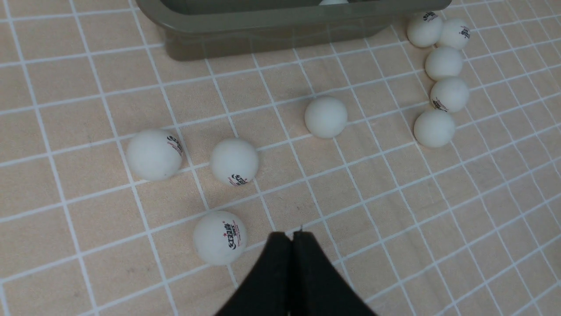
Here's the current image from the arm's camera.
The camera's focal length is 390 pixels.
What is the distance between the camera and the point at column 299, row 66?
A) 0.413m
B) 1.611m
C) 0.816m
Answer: A
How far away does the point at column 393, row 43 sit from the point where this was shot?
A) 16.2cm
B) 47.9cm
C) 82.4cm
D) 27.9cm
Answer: B
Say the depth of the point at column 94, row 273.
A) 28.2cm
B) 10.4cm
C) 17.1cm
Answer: A
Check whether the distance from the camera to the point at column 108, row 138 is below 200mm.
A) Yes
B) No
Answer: B
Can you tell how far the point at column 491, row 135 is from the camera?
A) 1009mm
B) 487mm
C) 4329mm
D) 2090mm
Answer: B
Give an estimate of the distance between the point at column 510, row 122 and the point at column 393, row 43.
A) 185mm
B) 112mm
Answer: A
